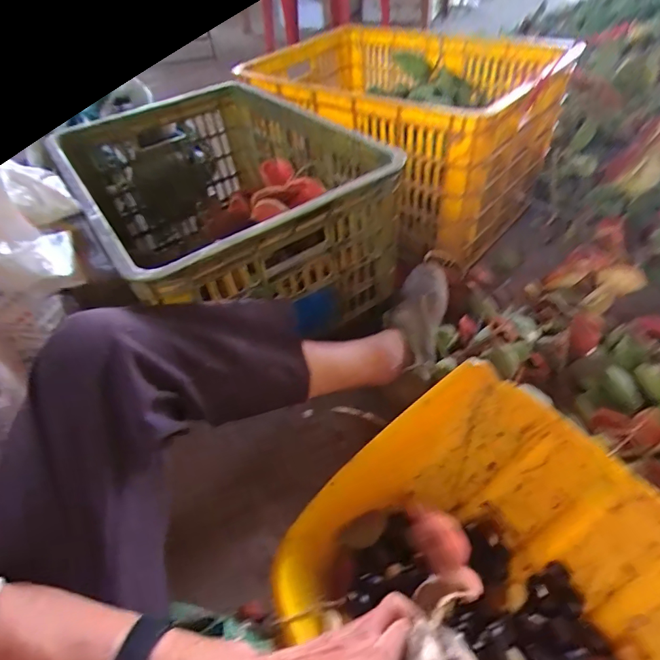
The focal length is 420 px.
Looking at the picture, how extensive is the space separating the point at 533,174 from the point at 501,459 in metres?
0.682

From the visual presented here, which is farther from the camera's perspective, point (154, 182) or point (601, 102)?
point (601, 102)

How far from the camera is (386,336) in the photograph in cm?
63.1

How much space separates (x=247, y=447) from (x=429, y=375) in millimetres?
295

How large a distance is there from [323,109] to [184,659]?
0.835m

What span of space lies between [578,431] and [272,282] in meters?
0.400

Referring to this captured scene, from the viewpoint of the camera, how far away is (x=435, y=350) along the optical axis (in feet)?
2.193

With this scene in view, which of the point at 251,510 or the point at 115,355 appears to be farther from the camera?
the point at 251,510

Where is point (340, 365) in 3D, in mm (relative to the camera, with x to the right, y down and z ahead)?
(14, 50, 578)

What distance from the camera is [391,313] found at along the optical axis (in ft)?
2.131

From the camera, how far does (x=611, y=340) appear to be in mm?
646

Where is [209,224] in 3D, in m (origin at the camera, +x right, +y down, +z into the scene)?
(-0.217, -0.189, 0.747)

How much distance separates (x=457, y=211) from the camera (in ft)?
2.472

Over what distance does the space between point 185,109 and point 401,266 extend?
514 millimetres

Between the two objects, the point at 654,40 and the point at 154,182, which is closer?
the point at 154,182

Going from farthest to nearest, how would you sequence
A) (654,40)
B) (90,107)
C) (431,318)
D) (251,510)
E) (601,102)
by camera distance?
(654,40)
(601,102)
(90,107)
(431,318)
(251,510)

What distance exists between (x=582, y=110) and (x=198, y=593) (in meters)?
1.229

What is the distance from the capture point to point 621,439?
0.537 metres

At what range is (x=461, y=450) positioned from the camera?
52.6cm

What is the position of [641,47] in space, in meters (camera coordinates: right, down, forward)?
(0.881, -0.799, 1.176)

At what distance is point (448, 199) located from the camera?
2.427 ft

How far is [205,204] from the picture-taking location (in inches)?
34.48

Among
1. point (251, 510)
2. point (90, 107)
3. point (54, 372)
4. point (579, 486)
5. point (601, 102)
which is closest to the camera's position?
point (54, 372)
